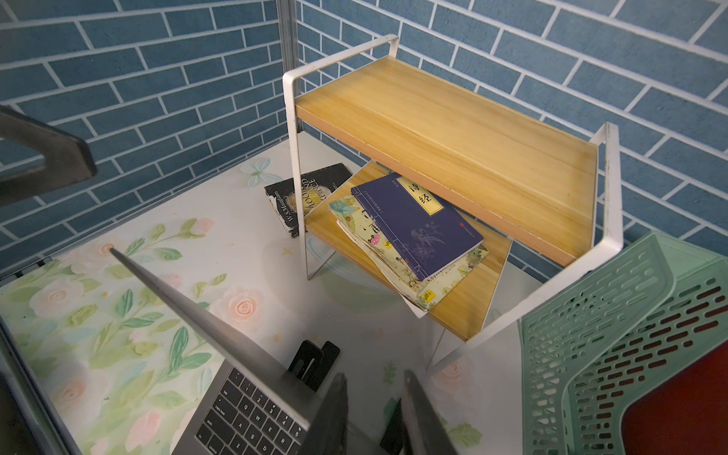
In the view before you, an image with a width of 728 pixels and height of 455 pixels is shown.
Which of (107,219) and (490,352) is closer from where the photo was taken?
(490,352)

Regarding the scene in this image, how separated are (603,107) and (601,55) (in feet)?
0.22

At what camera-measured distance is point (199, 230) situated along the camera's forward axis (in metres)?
0.55

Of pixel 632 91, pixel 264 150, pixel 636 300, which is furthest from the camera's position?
pixel 264 150

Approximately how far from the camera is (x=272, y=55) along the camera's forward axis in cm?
67.0

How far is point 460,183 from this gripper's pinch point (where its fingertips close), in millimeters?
189

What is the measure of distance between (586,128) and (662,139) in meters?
0.09

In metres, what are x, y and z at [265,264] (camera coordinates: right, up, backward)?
(-0.210, -0.055, -0.529)

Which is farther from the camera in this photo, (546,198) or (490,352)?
(490,352)

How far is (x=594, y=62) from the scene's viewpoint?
14.83 inches

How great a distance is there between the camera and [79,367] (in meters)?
0.38

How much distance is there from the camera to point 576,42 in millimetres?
379

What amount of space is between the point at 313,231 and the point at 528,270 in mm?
520

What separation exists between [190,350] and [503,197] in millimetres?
496

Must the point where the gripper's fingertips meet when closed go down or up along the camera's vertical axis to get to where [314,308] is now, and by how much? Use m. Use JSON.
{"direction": "down", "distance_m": 0.079}

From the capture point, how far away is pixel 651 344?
12.79 inches

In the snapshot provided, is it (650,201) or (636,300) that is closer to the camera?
(636,300)

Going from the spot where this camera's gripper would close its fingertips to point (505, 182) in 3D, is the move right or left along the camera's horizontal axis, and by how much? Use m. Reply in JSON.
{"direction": "right", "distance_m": 0.131}

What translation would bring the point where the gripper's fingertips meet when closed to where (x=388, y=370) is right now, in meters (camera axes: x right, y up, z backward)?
(0.036, -0.167, -0.350)

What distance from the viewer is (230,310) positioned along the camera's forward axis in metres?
0.46

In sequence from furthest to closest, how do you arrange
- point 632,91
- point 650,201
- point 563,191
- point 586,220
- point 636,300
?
point 650,201 > point 632,91 > point 636,300 > point 563,191 > point 586,220

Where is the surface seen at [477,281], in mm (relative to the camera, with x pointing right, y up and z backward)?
(163, -63, -381)

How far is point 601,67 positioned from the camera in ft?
1.23

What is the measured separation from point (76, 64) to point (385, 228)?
54.9 centimetres

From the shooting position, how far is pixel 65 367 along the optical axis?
0.38m

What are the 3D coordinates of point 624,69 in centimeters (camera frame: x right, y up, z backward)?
(36.1, 21.9, -35.9)

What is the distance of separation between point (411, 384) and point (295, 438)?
0.907 ft
